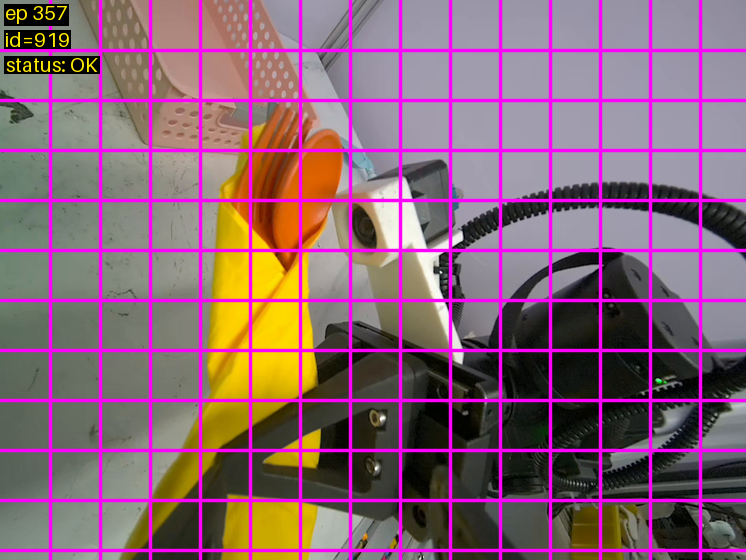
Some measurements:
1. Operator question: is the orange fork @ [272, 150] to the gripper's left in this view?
yes
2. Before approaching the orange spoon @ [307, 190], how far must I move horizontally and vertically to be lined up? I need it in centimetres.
left: 0.7 cm and up: 6.5 cm
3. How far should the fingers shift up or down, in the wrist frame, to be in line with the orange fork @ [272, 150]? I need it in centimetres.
up: 7.8 cm
